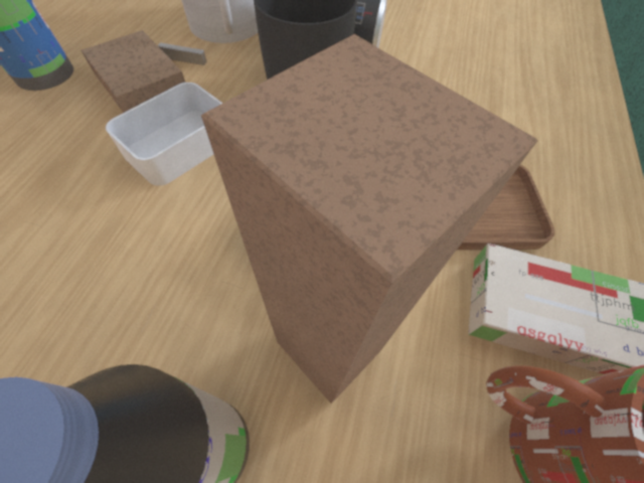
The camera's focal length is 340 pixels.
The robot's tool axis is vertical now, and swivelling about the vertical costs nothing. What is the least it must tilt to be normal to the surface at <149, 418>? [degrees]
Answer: 66 degrees
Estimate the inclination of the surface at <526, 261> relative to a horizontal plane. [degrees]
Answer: 0 degrees
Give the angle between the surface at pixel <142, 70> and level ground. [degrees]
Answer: 0 degrees
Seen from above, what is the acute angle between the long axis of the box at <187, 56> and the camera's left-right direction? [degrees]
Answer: 13 degrees
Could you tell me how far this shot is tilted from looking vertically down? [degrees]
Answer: 31 degrees
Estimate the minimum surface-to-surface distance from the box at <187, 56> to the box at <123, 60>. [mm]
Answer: 5 mm
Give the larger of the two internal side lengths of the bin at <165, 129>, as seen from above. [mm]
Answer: 90 mm
